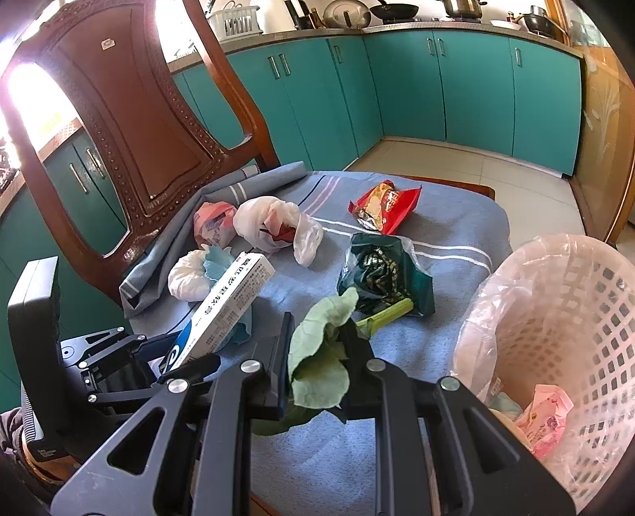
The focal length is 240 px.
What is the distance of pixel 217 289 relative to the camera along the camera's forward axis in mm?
190

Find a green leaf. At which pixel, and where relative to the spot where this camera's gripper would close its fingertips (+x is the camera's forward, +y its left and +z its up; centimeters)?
(317, 357), offset (-4.6, 0.0, 0.1)

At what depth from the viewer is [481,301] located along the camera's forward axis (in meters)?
0.123

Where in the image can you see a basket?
(576, 317)

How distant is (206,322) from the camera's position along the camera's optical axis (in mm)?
165

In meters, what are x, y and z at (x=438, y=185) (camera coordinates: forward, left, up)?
(0.279, -0.162, 0.094)

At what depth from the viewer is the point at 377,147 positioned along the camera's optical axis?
1.392m

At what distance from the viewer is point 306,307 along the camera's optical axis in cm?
22.3

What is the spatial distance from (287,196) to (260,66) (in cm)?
65.7

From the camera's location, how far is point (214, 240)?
1.051ft

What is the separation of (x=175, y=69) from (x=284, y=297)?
70.3 cm

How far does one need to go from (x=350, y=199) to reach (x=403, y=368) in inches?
9.03

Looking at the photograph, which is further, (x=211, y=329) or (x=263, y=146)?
(x=263, y=146)

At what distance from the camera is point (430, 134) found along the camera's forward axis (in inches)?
48.28

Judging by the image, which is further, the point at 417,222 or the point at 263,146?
the point at 263,146

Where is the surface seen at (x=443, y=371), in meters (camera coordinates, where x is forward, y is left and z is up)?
(0.138, -0.089, -0.078)

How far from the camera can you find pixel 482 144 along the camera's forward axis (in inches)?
41.03

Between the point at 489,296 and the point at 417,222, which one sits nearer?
the point at 489,296

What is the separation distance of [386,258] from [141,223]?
1.090 ft
